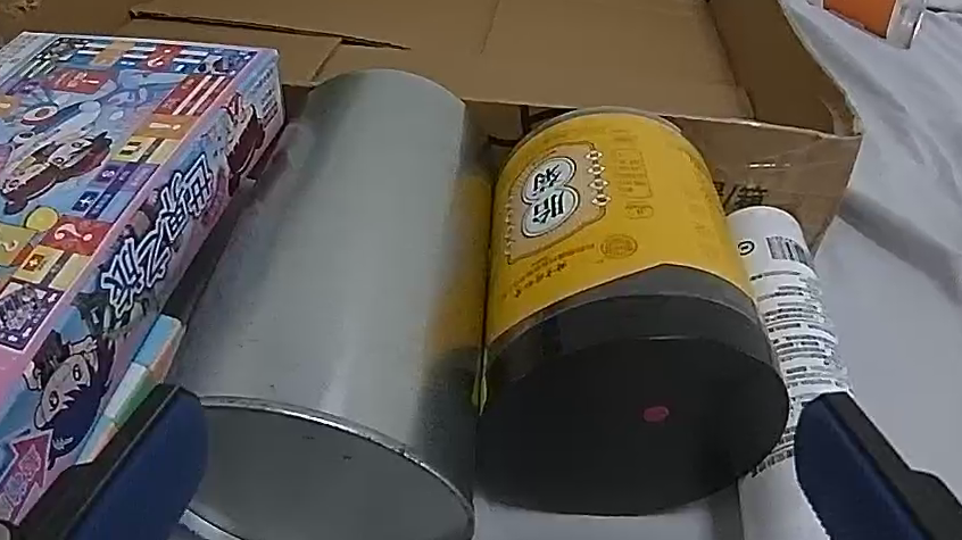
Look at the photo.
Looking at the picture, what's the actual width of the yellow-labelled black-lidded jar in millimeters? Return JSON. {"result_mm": 72}
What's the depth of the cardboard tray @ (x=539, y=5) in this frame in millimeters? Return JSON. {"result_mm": 496}
